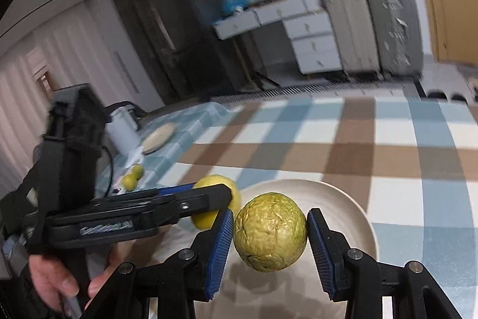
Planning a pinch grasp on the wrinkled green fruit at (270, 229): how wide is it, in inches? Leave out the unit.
1.6
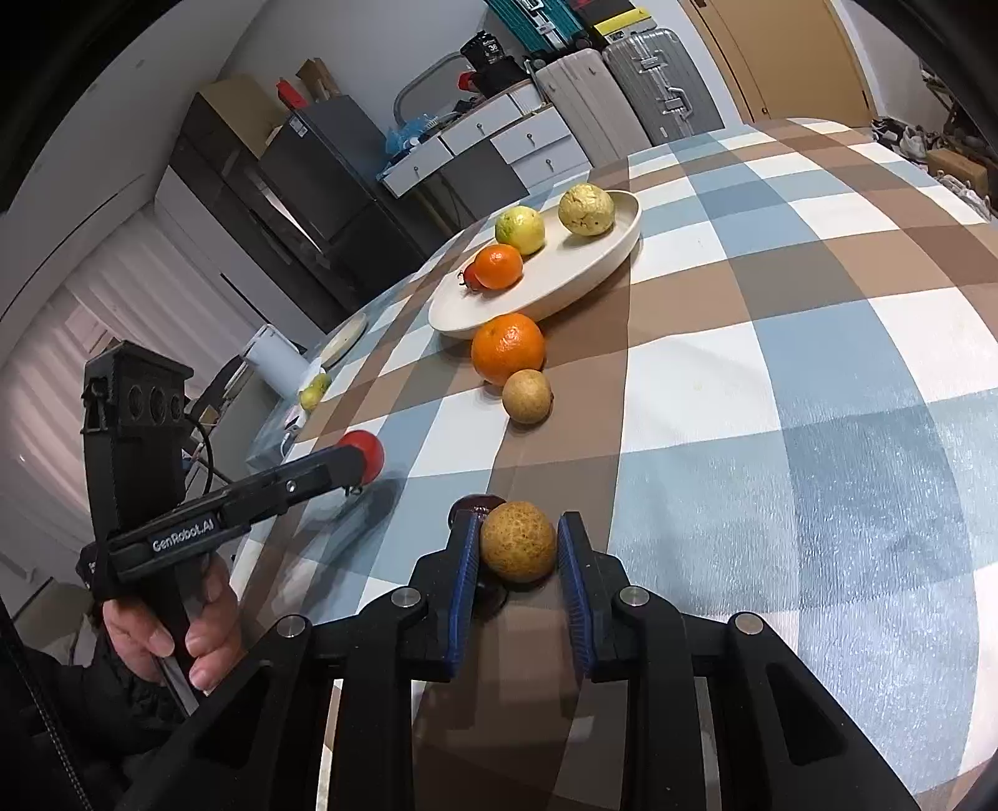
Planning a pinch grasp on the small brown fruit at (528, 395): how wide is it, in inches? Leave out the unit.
0.9
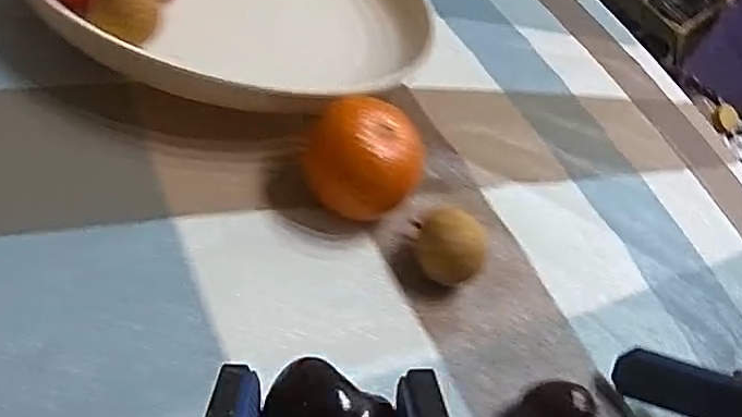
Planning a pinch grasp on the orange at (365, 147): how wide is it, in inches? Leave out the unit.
1.6
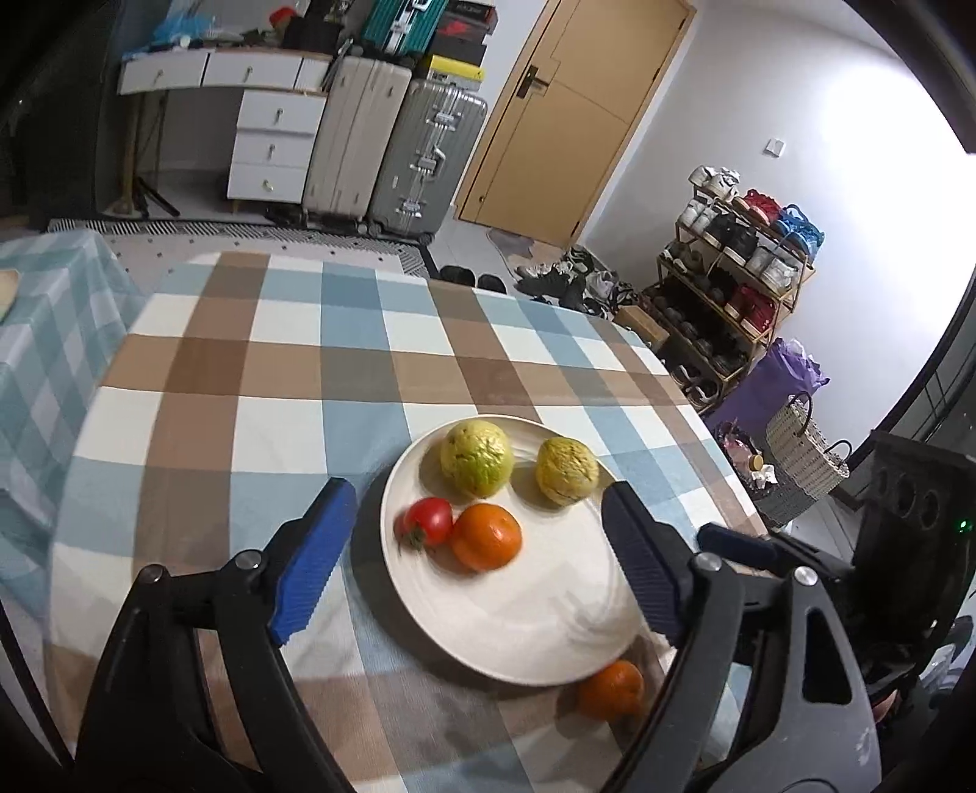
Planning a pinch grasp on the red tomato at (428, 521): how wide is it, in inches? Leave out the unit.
1.1
